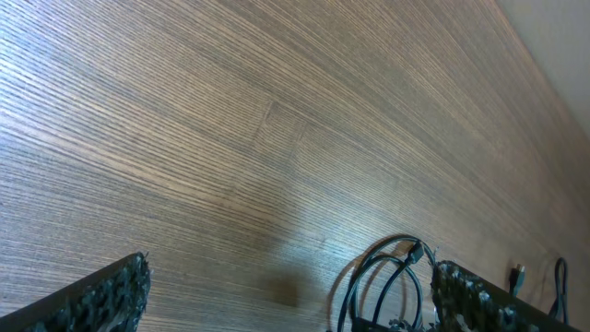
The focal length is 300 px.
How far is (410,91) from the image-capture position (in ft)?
1.07

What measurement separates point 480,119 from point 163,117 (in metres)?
0.39

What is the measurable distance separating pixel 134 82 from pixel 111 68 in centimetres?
1.5

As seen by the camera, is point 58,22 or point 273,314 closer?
point 58,22

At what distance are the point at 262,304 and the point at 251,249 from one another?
5.1cm

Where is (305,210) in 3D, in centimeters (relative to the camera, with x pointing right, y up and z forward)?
(0.9, -3.9, 26.9)

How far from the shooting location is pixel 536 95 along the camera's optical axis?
470mm

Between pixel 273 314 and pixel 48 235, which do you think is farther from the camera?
pixel 273 314

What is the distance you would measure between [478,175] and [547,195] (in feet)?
0.73

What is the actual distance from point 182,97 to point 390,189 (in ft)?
0.74

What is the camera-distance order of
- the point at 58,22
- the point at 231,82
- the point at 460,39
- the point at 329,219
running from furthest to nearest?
the point at 460,39
the point at 329,219
the point at 231,82
the point at 58,22

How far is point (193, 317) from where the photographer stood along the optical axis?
22.5 cm

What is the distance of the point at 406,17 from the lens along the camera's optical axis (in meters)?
0.31

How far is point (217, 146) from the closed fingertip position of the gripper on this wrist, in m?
0.15

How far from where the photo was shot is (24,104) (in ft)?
0.55

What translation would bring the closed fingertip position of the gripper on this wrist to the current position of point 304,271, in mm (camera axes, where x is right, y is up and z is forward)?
(9, -62, 178)

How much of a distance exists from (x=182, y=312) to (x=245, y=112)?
15.8cm

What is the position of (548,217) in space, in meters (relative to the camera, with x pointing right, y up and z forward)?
(0.453, -0.090, 0.528)

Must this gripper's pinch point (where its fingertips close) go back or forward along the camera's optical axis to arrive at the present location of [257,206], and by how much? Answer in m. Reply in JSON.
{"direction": "forward", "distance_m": 0.150}

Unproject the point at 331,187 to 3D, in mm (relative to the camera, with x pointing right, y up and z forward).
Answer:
(34, -19, 281)

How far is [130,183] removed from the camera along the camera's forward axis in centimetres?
19.8

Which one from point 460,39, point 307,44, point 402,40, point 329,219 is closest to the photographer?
point 307,44

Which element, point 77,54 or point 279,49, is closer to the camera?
point 77,54

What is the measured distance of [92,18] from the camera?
0.595ft

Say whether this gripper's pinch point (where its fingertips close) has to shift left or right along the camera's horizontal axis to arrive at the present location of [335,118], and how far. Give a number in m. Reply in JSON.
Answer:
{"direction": "right", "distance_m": 0.038}

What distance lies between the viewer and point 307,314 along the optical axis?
279 mm

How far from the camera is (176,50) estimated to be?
206 millimetres
